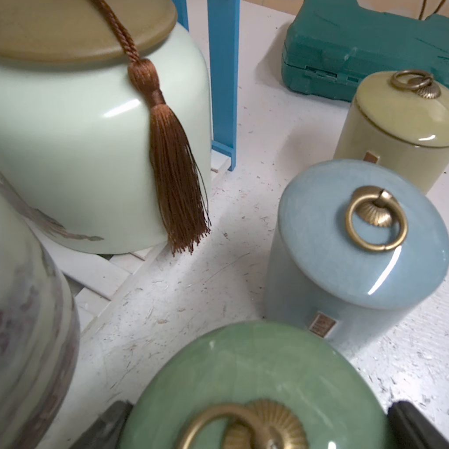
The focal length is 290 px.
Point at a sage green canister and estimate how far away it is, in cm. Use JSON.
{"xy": [259, 429], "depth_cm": 6.9}
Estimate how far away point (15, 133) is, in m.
0.121
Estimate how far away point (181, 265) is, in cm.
20.9
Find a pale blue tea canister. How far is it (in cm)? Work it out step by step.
Position in the image: (361, 245)
Opposite edges: (277, 222), (433, 291)
Span in the image = sqrt((433 - 277)^2 + (291 - 222)^2) = 171 px
Real span ≈ 6.9 cm
Distance from the camera = focal length * real span / span in the image = 290 * 6.9 / 171 = 11.7 cm
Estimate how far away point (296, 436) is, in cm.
7.2
